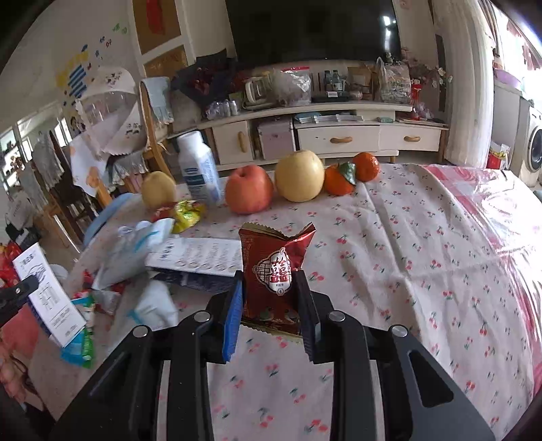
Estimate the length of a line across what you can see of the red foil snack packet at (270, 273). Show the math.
Physical size ≈ 5.4 cm
Endpoints: (262, 326), (277, 231)
Size in pixels = sqrt((277 - 262)^2 + (326 - 231)^2) = 96 px
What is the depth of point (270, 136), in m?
1.20
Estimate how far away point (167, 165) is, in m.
1.37
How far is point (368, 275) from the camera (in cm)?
20.2
